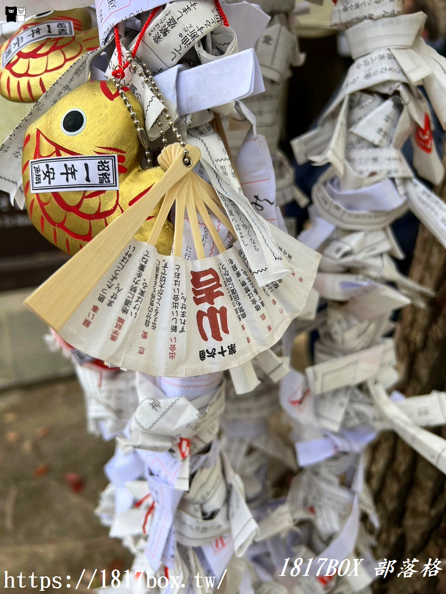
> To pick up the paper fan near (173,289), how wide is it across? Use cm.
9.9 cm
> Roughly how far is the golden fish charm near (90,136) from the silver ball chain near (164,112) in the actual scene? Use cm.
2.8 cm
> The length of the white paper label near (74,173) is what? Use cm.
3.0 cm
